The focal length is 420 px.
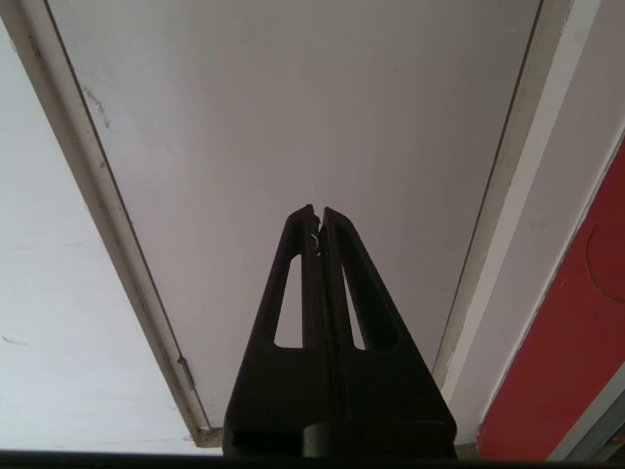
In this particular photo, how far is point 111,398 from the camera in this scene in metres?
0.832

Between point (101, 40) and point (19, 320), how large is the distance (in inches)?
19.25

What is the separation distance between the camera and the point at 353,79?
493 millimetres

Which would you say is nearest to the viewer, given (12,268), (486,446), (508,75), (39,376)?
(508,75)

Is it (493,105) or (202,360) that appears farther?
(202,360)

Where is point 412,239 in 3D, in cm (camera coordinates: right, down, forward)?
(15.1, 0.7, 66.0)

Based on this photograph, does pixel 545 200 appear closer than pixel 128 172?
No

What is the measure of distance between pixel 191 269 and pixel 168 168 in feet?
0.605

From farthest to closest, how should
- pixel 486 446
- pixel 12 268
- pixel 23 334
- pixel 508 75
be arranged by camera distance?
pixel 486 446 > pixel 23 334 > pixel 12 268 > pixel 508 75

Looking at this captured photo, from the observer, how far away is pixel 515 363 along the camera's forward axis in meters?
0.816

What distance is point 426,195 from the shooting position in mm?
609

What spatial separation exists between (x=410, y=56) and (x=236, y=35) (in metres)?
0.195

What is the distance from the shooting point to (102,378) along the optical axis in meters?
0.782

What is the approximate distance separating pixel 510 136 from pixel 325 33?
277 millimetres

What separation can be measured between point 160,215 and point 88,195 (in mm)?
98

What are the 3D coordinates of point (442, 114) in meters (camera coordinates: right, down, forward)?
(0.158, -0.148, 0.532)

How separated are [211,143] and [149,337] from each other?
15.39 inches

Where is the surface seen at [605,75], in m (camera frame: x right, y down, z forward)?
(0.317, -0.173, 0.484)

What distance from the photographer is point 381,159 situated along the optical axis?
0.564 metres

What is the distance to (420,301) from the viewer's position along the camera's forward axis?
0.757 meters

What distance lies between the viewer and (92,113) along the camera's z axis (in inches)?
18.95

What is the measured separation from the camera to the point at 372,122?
0.529 metres

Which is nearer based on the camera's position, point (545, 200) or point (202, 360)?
point (545, 200)
